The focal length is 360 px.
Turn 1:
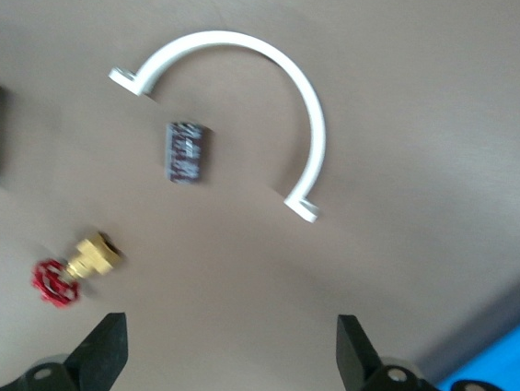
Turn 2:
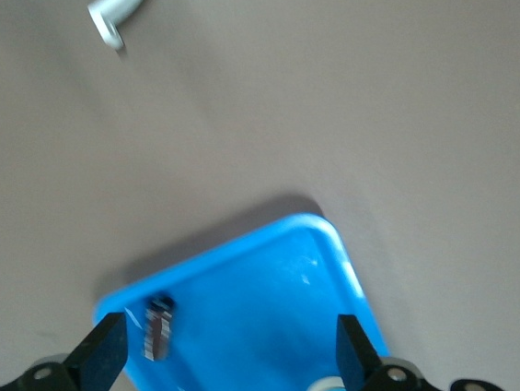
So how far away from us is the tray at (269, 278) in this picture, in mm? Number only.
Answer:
379
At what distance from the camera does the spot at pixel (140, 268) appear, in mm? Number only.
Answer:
372
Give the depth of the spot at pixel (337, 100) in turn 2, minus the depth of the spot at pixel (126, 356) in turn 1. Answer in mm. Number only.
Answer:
183
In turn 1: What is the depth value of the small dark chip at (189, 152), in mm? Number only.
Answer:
286
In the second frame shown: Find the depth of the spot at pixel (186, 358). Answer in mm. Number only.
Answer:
403
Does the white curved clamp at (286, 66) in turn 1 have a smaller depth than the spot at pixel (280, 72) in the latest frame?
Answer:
yes
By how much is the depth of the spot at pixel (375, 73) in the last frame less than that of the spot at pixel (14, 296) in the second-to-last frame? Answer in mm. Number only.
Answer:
61
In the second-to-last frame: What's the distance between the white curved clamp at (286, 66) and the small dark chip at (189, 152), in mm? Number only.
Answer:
99
